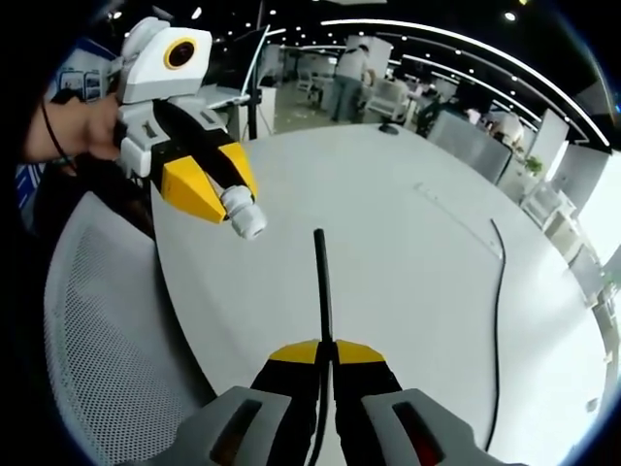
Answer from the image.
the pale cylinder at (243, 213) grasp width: 1.8 centimetres
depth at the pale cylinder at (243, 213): 11.2 centimetres
